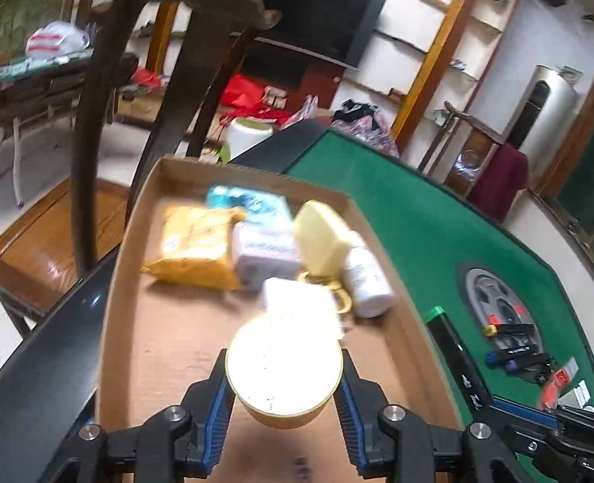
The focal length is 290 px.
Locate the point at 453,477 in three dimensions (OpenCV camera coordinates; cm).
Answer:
(4.7, 6.5, 5.5)

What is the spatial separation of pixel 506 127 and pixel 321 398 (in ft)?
7.742

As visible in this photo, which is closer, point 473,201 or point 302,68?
point 473,201

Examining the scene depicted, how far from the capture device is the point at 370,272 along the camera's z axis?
0.772ft

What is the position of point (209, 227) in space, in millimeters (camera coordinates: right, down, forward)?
(-60, -10, 197)

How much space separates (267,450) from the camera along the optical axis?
130 mm

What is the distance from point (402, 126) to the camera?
204.9 cm

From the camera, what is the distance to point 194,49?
0.976 ft

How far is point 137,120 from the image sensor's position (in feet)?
6.899

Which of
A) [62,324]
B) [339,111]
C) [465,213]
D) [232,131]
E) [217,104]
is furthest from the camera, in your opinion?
[339,111]

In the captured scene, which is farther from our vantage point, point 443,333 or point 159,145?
point 159,145

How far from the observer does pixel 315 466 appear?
13.1 cm

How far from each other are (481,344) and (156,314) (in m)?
0.337

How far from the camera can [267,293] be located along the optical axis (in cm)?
18.2

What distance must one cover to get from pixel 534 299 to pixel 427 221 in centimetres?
30.6

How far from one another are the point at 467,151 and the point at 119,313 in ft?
4.910

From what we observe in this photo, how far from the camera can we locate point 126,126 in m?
2.111

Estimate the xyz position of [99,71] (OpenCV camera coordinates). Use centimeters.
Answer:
(-16.4, -15.5, 18.1)

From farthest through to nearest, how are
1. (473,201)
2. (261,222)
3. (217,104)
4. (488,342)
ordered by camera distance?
(473,201), (217,104), (488,342), (261,222)

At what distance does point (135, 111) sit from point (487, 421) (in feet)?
8.872

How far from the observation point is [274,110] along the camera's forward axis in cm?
217.9

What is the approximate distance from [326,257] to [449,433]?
172 millimetres

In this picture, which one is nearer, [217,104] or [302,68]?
[217,104]
